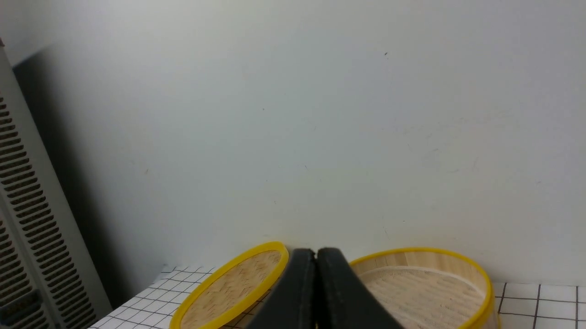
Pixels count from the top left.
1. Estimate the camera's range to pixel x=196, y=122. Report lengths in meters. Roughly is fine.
0.88
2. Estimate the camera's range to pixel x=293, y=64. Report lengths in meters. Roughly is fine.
0.71
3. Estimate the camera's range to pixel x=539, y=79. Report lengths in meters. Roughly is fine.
0.54
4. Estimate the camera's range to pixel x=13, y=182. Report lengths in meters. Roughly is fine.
0.98
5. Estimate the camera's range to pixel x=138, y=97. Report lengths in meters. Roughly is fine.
0.94
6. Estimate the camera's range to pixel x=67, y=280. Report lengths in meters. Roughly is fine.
1.04
